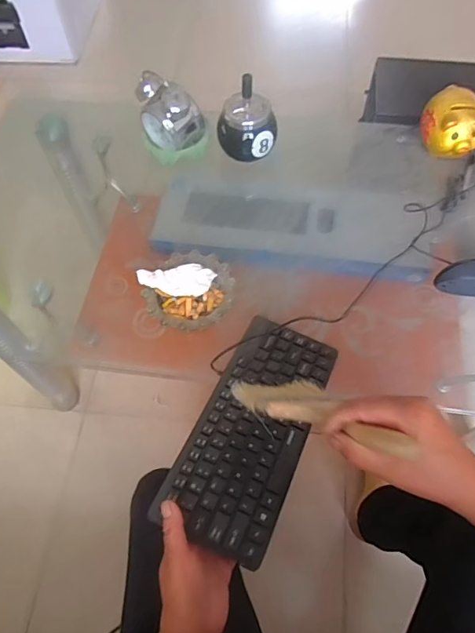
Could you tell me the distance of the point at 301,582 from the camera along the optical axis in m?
0.841

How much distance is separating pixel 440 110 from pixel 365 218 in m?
0.193

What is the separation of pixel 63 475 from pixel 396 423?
841 mm

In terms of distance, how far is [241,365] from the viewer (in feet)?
1.834

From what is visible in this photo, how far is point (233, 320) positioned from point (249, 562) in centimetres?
50.0

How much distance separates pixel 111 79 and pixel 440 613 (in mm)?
1887

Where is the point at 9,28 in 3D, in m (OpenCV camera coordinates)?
(-0.782, -0.967, 1.660)

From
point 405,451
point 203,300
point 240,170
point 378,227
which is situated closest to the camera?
point 405,451

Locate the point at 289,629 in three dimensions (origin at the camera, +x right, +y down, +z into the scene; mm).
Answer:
(101, 609, 794)

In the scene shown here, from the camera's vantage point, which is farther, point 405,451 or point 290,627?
point 290,627

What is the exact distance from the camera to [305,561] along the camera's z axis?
0.860m

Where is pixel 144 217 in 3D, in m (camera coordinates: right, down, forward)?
(-0.190, -0.192, 0.938)

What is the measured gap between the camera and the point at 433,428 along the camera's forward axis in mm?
325

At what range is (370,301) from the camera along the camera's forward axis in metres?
0.842

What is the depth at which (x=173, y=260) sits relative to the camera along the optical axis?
26.31 inches

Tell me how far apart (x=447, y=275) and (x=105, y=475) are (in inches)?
30.36

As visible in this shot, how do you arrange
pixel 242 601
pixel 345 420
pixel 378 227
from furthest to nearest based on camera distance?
pixel 378 227, pixel 242 601, pixel 345 420

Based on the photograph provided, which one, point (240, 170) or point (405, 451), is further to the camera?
point (240, 170)

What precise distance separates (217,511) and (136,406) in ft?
1.975

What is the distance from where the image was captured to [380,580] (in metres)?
0.808

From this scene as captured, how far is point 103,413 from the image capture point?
39.80 inches

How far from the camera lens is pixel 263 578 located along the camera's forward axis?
0.849 metres
